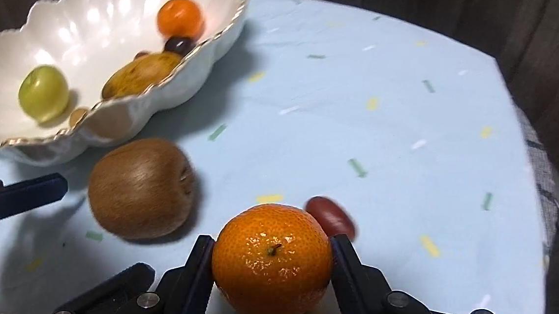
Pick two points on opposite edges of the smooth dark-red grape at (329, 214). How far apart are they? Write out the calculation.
True size ≈ 3.1 cm
Edges: (313, 197), (352, 240)
Size in pixels = sqrt((352 - 313)^2 + (240 - 197)^2) = 58 px
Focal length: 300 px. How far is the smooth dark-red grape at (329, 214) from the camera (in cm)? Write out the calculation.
Distance from the camera = focal length * true size / size in pixels = 300 * 3.1 / 58 = 16.0 cm
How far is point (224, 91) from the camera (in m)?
0.235
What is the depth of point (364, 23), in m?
0.293
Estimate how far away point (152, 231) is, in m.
0.147
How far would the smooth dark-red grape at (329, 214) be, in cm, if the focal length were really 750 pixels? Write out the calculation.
Distance from the camera = focal length * true size / size in pixels = 750 * 3.1 / 58 = 40.1 cm
